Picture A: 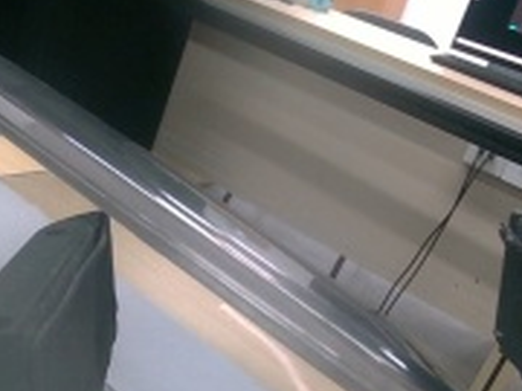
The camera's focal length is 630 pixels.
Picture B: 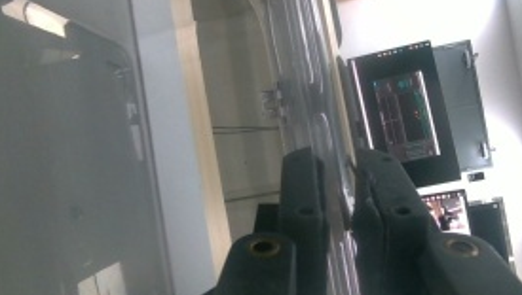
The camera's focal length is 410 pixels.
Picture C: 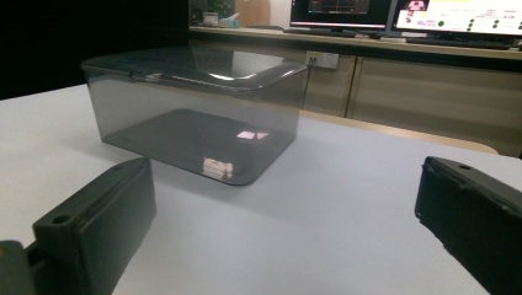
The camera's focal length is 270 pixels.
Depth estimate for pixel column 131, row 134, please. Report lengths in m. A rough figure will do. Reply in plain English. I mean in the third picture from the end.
Its depth is about 1.4 m.
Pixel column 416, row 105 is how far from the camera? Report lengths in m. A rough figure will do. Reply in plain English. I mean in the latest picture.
1.4 m from the camera.
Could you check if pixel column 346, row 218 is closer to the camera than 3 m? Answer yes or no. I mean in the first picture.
yes
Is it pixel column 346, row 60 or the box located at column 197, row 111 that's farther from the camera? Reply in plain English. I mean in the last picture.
Pixel column 346, row 60 is the more distant one.
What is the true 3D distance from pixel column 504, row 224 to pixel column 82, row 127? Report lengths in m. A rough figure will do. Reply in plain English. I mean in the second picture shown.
Straight line: 4.0 m.
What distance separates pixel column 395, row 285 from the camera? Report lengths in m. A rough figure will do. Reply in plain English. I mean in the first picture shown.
Roughly 1.5 m from the viewpoint.
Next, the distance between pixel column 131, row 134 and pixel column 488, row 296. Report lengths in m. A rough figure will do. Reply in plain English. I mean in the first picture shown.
Estimated: 0.9 m.
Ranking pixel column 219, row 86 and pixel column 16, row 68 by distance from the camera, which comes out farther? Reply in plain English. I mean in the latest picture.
The farther one is pixel column 16, row 68.
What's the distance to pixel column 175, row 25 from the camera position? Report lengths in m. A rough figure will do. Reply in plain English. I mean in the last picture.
The depth is 1.3 m.
